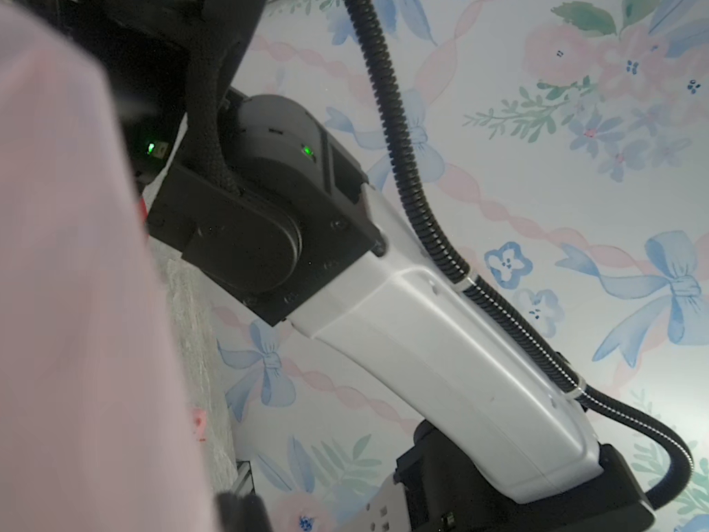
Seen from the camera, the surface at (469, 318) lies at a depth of 0.228 metres.
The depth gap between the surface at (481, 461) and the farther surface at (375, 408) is 0.508 metres.
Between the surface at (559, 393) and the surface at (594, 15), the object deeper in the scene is the surface at (594, 15).
